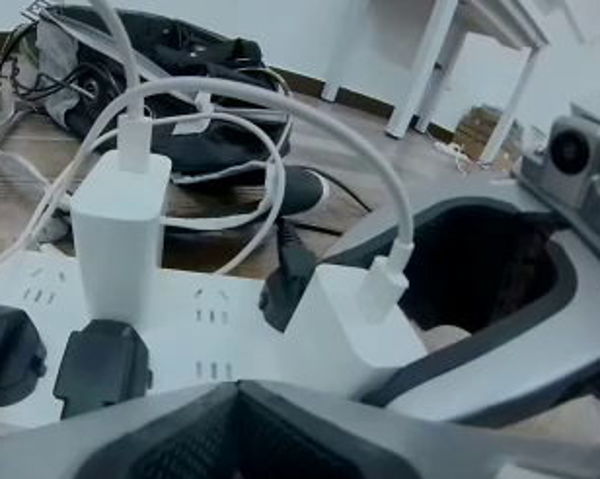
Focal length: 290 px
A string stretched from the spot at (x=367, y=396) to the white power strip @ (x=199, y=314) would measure 9 cm.
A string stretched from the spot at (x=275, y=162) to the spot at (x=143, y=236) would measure 10 cm.
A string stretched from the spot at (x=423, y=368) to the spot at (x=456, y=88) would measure 230 cm.
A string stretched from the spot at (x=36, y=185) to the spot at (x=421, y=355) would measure 31 cm.
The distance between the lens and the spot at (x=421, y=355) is 9 cm.
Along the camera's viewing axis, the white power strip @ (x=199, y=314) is 13 cm out.
